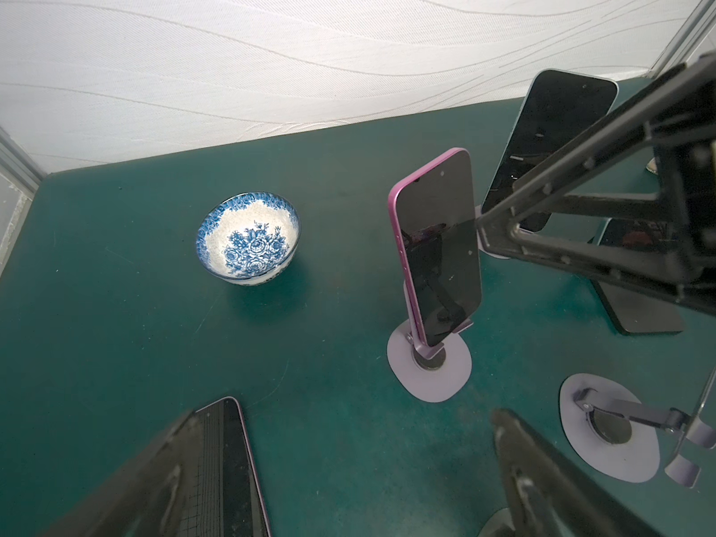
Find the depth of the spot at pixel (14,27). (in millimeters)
333
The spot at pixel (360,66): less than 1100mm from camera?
yep
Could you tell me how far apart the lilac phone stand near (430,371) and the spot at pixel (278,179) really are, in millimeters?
336
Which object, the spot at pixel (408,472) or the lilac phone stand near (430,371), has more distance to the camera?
lilac phone stand near (430,371)
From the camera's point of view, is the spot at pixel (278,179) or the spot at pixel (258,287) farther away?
spot at pixel (278,179)
